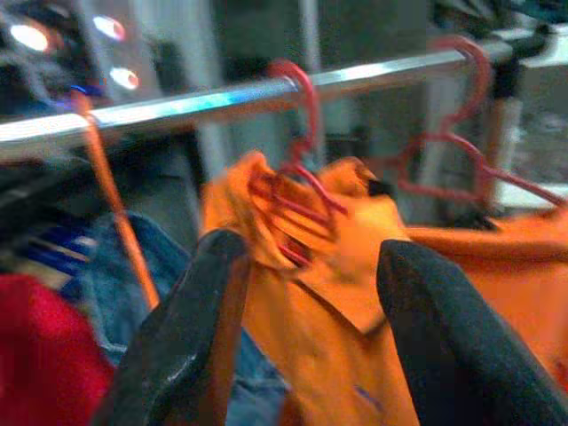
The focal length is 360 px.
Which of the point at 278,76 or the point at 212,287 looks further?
the point at 278,76

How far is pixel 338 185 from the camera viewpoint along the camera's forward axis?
0.39m

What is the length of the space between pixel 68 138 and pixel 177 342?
7.27 inches

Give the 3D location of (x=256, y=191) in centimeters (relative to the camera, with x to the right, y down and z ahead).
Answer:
(-2.8, -2.2, 33.2)

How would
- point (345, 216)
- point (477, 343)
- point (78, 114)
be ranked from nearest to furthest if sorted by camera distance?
1. point (477, 343)
2. point (78, 114)
3. point (345, 216)

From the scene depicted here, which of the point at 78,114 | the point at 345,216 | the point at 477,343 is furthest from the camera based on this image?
the point at 345,216

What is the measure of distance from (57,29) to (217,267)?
1219 millimetres

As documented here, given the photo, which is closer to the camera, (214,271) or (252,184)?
(214,271)

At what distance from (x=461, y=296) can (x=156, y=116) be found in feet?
0.65

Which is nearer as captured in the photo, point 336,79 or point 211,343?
point 211,343

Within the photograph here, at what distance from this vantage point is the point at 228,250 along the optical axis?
84mm

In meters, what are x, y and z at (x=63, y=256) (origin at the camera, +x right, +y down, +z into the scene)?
(-0.581, 0.105, 0.947)

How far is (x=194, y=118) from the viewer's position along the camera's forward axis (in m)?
0.23

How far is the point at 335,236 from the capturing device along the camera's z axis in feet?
0.95

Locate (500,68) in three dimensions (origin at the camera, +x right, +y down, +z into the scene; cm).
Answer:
(20.1, -13.8, 33.8)

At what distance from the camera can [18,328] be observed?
0.30 meters

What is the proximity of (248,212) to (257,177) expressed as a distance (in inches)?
1.33

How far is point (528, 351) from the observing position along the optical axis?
0.06m

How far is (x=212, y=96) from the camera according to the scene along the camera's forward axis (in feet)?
0.73

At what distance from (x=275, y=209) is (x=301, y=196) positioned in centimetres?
2.6

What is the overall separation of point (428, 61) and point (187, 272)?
27.8 cm

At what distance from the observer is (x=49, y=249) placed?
3.155 ft

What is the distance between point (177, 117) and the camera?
220 mm
